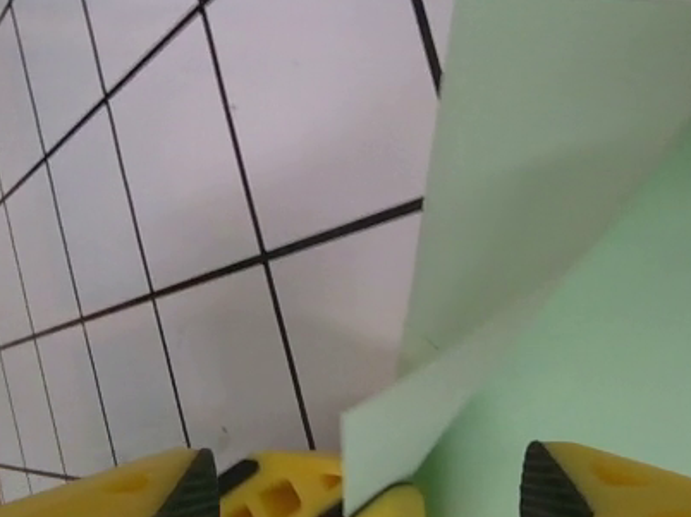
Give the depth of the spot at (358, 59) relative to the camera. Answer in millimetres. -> about 200 mm
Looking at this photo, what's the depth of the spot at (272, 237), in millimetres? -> about 248 mm
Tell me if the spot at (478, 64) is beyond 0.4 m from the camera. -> no
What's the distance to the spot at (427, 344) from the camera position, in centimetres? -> about 20.0 cm
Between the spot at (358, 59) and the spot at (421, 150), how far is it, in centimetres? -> about 3.6 cm
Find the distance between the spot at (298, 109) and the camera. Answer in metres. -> about 0.225 m
